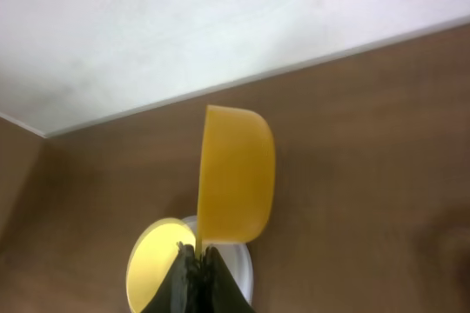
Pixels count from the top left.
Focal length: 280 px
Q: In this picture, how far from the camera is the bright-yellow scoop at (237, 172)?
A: 9.4 centimeters
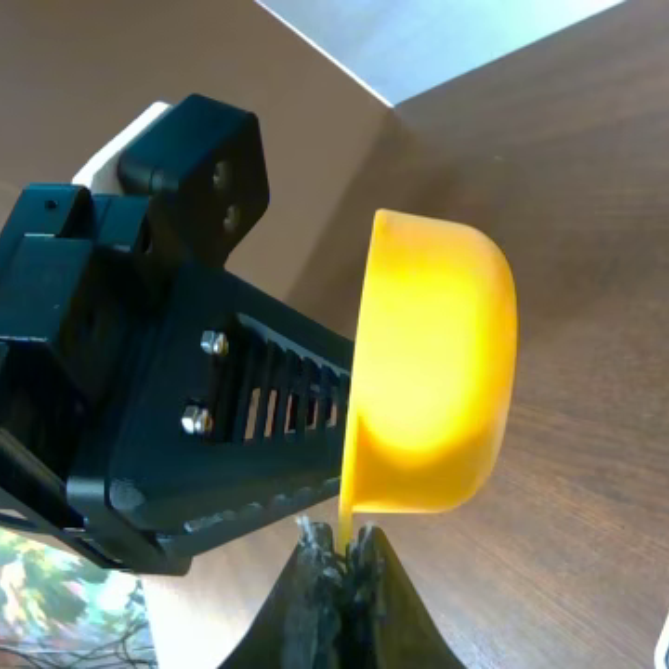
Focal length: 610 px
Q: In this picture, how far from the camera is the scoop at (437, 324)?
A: 10.4 centimeters
